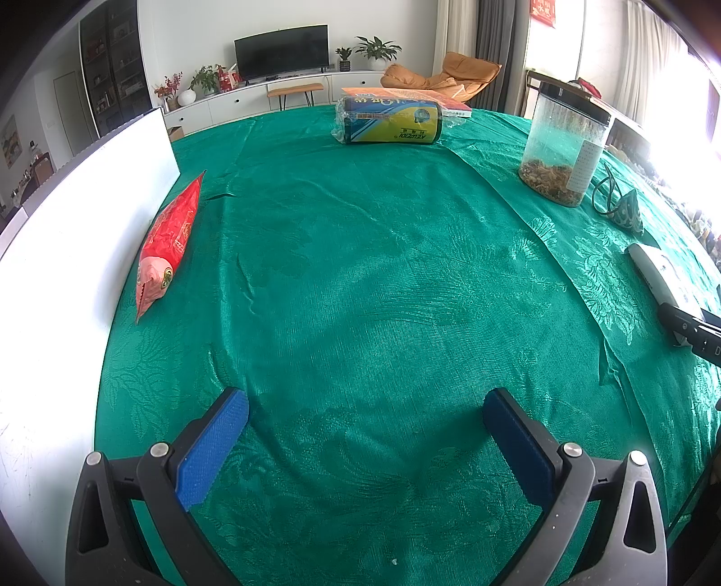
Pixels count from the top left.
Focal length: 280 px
Depth to the surface at column 384, row 279, please. (Unit: inches) Round it.

6

Depth check: which is nearer the camera, the surface at column 328, row 89 or the surface at column 554, row 234?

surface at column 554, row 234

Can you measure the surface at column 328, row 89 to the surface at column 300, row 76? (Unit: inches) Round it.

12

Which sits further from the lens, the surface at column 300, row 76 or the surface at column 401, row 125?

surface at column 300, row 76

What's farther from the viewpoint: the surface at column 433, row 247 or the surface at column 560, row 342?

surface at column 433, row 247

Could you tell me how far apart the surface at column 384, row 279 and the surface at column 560, row 342 really are? (Unit: inches) Round it.

4

Give an estimate of the distance between the surface at column 554, row 234 and the surface at column 433, row 247. (Unit: inches) Round it.

5

